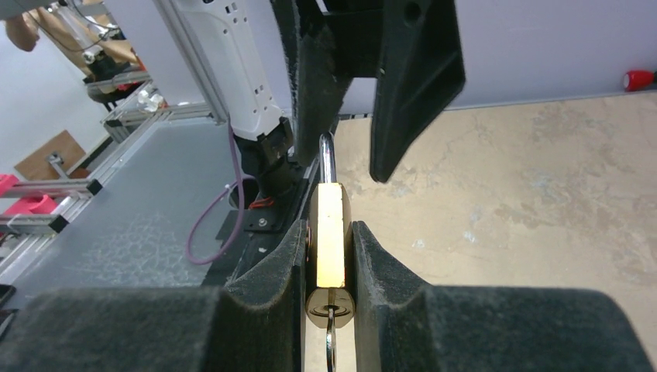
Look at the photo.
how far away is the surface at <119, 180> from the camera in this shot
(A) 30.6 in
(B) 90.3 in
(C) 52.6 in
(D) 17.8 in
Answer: A
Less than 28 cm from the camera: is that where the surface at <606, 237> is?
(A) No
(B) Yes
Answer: A
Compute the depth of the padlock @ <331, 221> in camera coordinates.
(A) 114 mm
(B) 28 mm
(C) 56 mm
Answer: A
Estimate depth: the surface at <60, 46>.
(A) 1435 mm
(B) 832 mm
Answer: A
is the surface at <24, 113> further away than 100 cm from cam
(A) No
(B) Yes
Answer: B
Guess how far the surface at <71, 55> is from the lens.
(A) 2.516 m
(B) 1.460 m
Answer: B
